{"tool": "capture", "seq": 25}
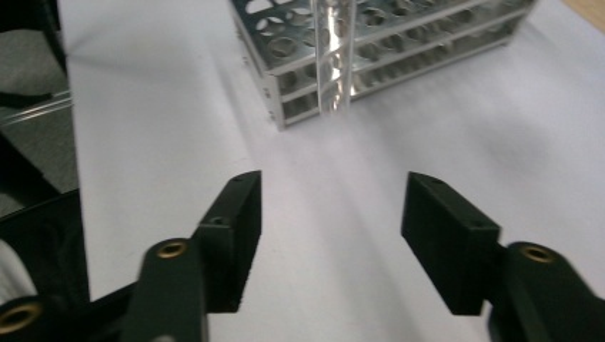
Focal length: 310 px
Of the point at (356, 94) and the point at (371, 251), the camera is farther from the point at (356, 94).
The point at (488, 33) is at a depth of 28 cm.
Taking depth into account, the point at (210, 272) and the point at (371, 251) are 17 cm apart.
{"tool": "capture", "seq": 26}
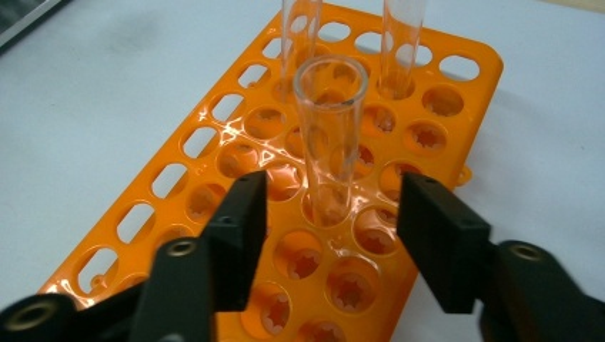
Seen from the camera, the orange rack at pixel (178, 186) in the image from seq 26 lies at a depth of 14 cm.
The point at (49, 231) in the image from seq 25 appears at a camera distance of 36 cm.
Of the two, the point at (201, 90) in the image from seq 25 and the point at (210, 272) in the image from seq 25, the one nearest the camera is the point at (210, 272) in the image from seq 25.
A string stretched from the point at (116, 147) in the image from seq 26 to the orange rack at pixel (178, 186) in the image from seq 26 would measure 10 cm.
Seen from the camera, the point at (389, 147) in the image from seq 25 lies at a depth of 26 cm.
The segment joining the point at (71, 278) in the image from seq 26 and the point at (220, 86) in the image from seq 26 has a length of 11 cm.
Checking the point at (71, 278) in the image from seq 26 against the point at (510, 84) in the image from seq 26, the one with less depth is the point at (71, 278) in the image from seq 26.
